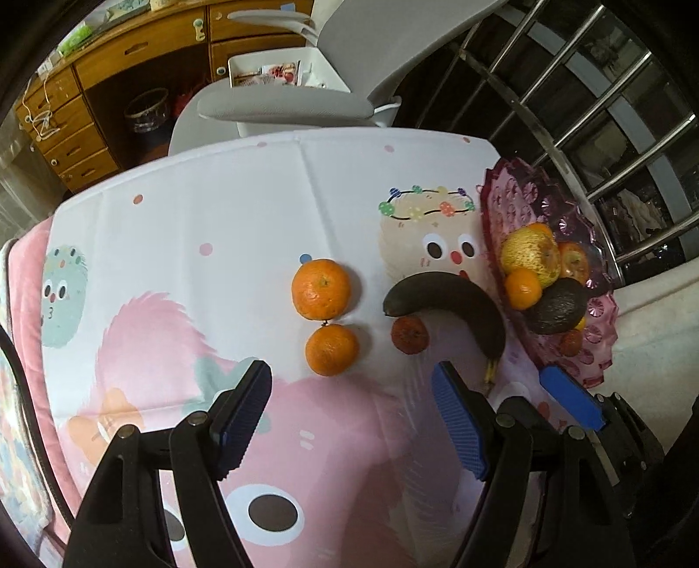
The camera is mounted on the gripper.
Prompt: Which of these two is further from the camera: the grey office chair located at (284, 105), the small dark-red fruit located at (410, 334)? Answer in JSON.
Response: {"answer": "grey office chair"}

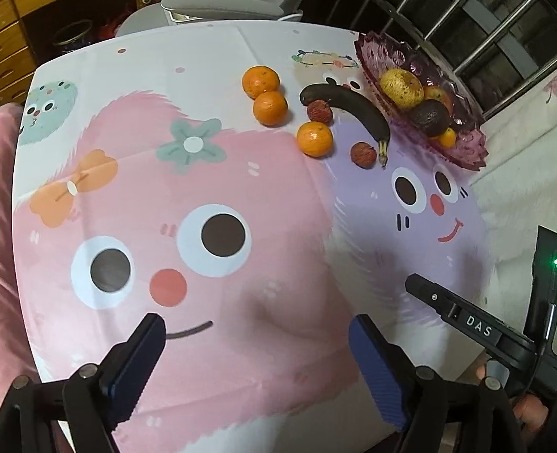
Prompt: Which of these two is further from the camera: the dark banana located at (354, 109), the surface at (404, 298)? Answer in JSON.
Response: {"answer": "dark banana located at (354, 109)"}

